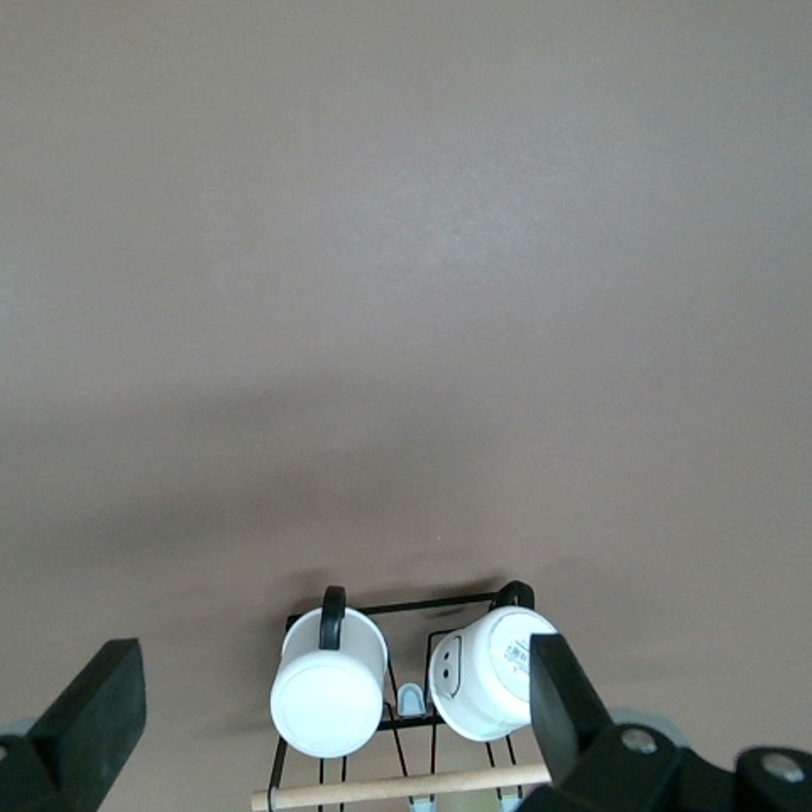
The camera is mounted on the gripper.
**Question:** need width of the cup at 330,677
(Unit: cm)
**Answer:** The real width of the cup at 330,677 is roughly 8.2 cm.

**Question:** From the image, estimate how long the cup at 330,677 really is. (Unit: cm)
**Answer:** The span of the cup at 330,677 along its longest direction is 13.1 cm.

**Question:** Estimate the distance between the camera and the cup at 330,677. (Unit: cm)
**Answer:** The camera is separated from the cup at 330,677 by 50.2 cm.

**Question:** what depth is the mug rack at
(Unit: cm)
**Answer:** The photo places the mug rack at a depth of 51.9 cm.

